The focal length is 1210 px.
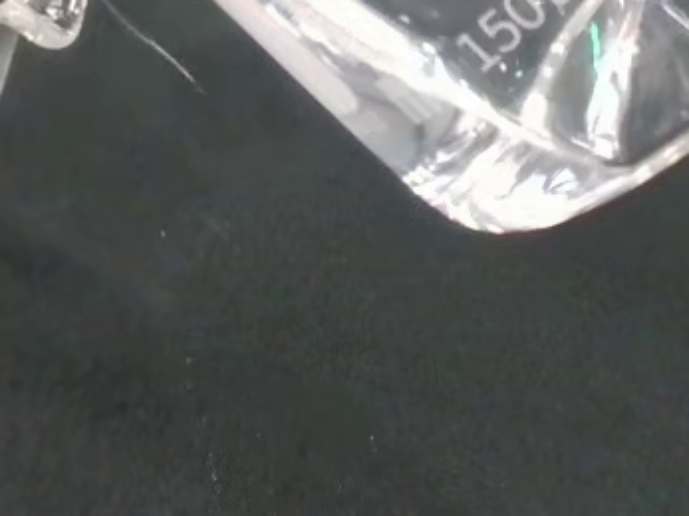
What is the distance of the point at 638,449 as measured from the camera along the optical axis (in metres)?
0.29

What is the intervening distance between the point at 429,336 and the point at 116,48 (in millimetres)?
106

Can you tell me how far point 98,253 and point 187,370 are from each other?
33 millimetres

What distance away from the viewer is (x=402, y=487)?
0.25 m

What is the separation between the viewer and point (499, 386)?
0.918ft

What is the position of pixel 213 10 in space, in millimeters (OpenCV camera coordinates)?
(-36, -68, 330)

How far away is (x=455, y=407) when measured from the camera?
0.27 meters

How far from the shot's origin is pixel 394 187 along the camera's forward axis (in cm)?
31.2

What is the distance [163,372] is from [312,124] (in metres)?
0.10

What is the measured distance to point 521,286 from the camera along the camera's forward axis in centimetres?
30.7

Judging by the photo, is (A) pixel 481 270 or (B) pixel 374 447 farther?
(A) pixel 481 270

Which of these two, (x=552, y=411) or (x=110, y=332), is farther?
(x=552, y=411)

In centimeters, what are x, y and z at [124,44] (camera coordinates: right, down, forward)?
(-5.6, -5.4, 30.3)

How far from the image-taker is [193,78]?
0.31 metres

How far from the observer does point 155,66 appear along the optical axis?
0.30 metres

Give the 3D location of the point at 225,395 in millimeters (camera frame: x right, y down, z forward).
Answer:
(-24, 28, 243)

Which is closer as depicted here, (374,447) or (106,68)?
(374,447)

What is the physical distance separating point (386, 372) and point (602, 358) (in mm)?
64

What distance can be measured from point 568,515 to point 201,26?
0.16 m

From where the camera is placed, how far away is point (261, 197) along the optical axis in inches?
11.29
